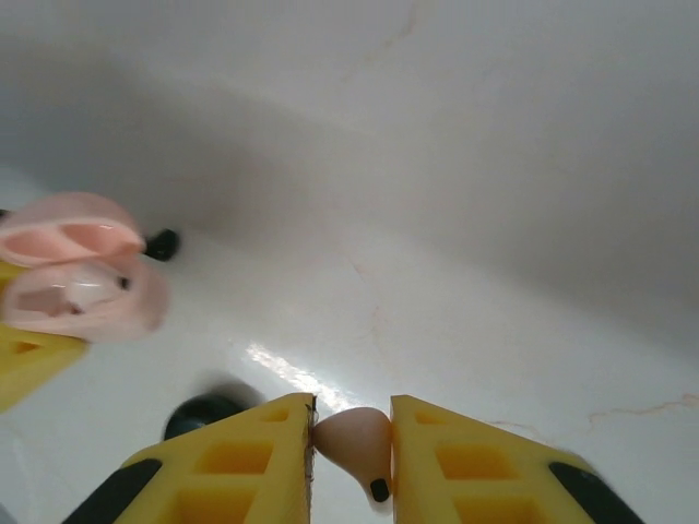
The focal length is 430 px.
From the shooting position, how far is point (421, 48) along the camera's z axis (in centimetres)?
16.6

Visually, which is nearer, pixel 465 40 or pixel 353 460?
pixel 353 460

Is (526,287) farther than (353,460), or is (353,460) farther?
(526,287)

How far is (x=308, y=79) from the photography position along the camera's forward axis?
18.6 centimetres

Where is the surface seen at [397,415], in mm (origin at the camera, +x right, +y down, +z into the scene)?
(9, 29, 79)

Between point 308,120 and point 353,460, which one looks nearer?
point 353,460

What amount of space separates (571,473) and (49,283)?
0.477ft

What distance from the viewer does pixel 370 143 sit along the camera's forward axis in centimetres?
17.5

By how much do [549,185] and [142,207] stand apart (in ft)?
0.638

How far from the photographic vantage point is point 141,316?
0.424ft

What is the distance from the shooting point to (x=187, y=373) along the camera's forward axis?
8.51 inches

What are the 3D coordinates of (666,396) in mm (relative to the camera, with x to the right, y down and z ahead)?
(105, 45, 138)

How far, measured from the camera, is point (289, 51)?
18.9 cm

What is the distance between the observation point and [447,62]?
0.163 m

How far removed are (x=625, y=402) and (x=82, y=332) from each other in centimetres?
17.8

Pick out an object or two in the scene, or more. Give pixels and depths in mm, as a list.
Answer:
- pale pink earbud (352, 442): 83 mm

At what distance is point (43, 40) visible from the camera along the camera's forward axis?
25.3 centimetres
